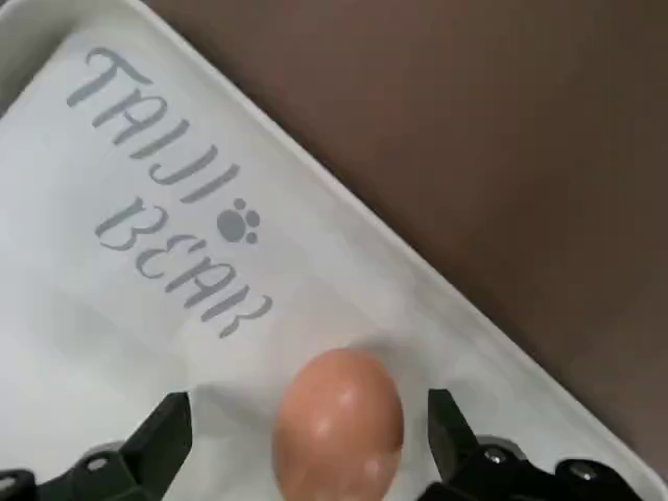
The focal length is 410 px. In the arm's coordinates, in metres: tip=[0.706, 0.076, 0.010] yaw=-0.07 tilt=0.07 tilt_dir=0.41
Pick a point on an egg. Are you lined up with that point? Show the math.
Egg: pixel (338, 418)
Going straight down, the gripper lands at: (313, 393)
Offset right in the image ≈ 0.008 m
Offset up in the image ≈ 0.006 m, after correcting for the viewing angle (in raw pixels, the point is below the landing spot)
Image right, in the arm's axes = (cos(yaw), sin(yaw)) = (cos(-0.07), sin(-0.07)) = (0.998, -0.070)
Image up, in the arm's axes = (-sin(yaw), cos(yaw)) = (0.070, 0.998)
Move = offset right × image right + offset up × image up = 0.008 × (0.998, -0.070) + 0.006 × (0.070, 0.998) = (0.008, 0.005) m
New position = tip + move = (0.706, 0.076) + (0.008, 0.005) = (0.714, 0.081) m
Distance to move = √(0.008² + 0.005²) = 0.009 m
Lined up (within 0.02 m)? 0.009 < 0.02, so yes
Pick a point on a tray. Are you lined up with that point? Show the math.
Tray: pixel (158, 312)
Going straight down, the gripper lands at: (313, 393)
Offset right in the image ≈ -0.056 m
Offset up in the image ≈ 0.033 m
Image right, in the arm's axes = (cos(yaw), sin(yaw)) = (cos(-0.07), sin(-0.07)) = (0.998, -0.070)
Image up, in the arm's axes = (-sin(yaw), cos(yaw)) = (0.070, 0.998)
Move = offset right × image right + offset up × image up = -0.056 × (0.998, -0.070) + 0.033 × (0.070, 0.998) = (-0.054, 0.037) m
New position = tip + move = (0.706, 0.076) + (-0.054, 0.037) = (0.652, 0.113) m
Distance to move = √((-0.054)² + 0.037²) = 0.065 m
Lined up (within 0.02 m)? 0.065 ≥ 0.02, so no
